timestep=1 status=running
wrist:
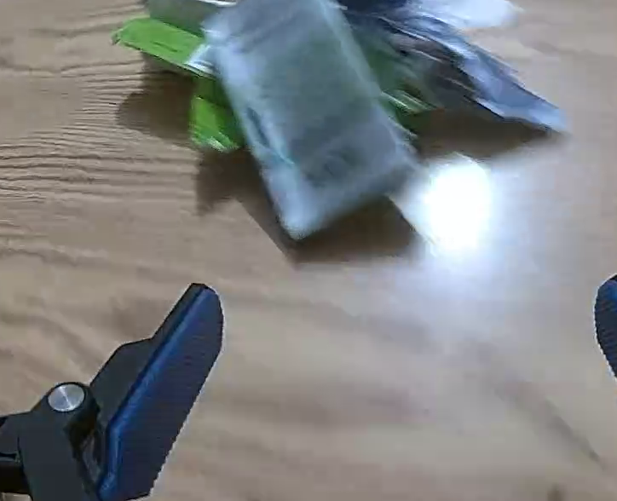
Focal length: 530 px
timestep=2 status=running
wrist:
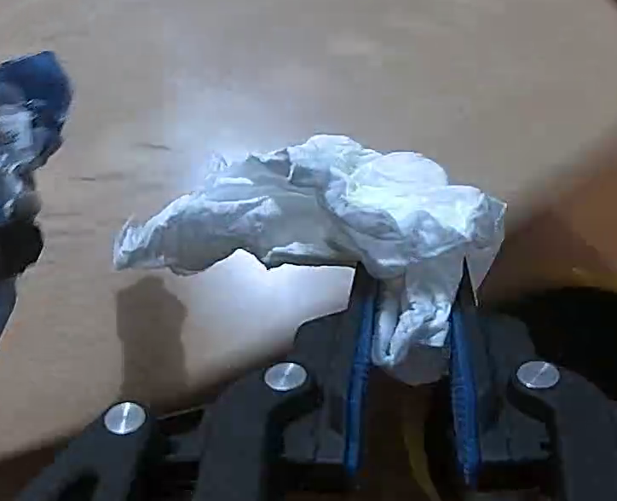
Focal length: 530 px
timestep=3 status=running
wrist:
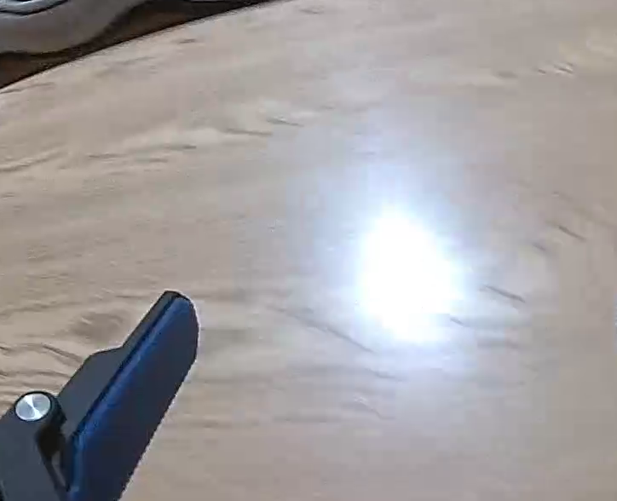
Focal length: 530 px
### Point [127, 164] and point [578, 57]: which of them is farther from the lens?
point [127, 164]

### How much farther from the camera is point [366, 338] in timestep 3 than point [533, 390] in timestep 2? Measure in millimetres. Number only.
192

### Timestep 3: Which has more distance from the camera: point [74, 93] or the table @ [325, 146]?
point [74, 93]

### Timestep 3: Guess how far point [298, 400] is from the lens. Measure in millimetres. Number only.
255

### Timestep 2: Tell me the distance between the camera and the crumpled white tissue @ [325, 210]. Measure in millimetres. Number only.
117

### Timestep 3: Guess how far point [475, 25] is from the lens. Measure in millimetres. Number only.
405

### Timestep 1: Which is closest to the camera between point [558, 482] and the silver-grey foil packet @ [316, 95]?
point [558, 482]

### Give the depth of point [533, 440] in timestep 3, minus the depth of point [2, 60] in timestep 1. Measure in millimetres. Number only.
-117

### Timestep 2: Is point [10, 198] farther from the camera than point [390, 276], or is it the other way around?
point [10, 198]

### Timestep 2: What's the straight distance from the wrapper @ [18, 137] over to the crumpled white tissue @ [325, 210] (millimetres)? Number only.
132

